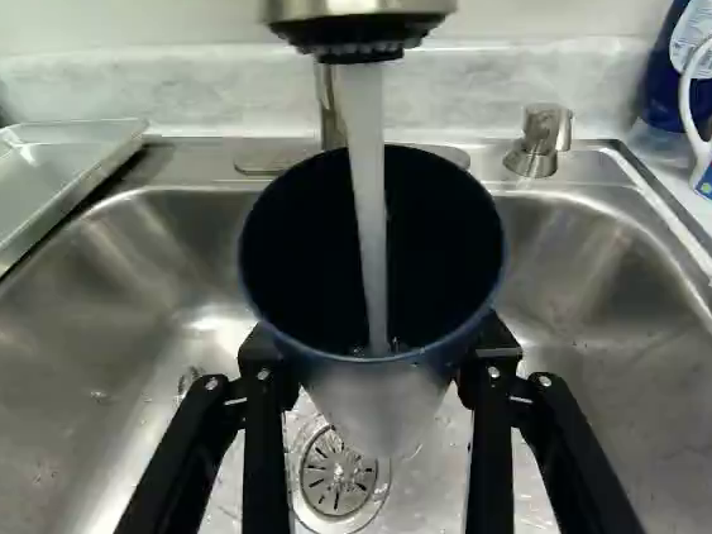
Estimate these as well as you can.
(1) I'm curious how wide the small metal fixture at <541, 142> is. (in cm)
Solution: I'd put it at 4.4 centimetres.
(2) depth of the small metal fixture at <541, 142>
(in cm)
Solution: 28.8 centimetres or so.
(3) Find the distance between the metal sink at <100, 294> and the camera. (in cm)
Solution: Estimated at 30.7 centimetres.
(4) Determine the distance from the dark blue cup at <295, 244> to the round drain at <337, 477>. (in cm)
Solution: About 31.5 centimetres apart.
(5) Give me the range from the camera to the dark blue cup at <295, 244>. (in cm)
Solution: The camera is 12.9 centimetres from the dark blue cup at <295, 244>.
